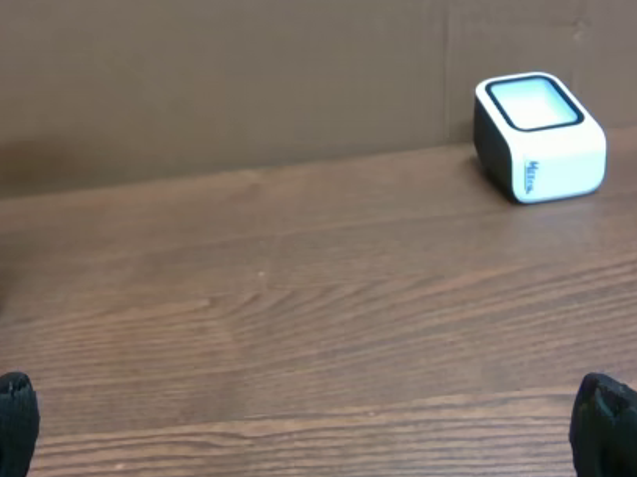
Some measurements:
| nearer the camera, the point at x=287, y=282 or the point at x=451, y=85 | the point at x=287, y=282 |
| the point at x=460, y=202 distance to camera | 50 centimeters |
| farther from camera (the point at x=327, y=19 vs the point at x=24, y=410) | the point at x=327, y=19 |
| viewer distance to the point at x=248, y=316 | 38 centimeters |
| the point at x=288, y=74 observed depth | 57 centimeters |
